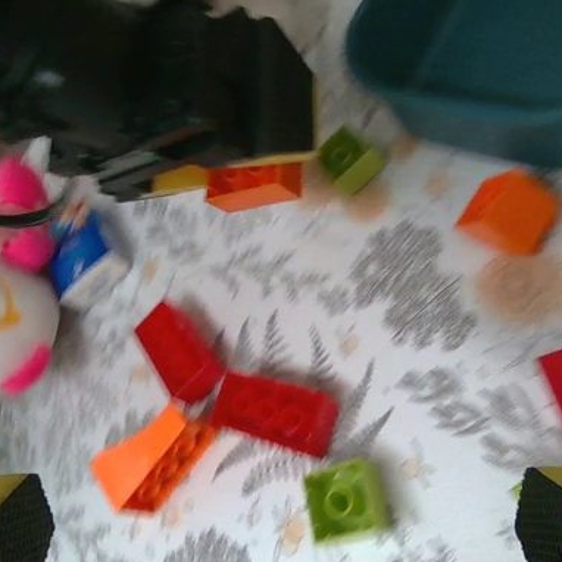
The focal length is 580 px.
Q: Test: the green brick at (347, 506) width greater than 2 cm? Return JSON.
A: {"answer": true}
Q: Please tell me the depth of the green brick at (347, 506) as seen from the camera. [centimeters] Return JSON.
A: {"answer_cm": 27}
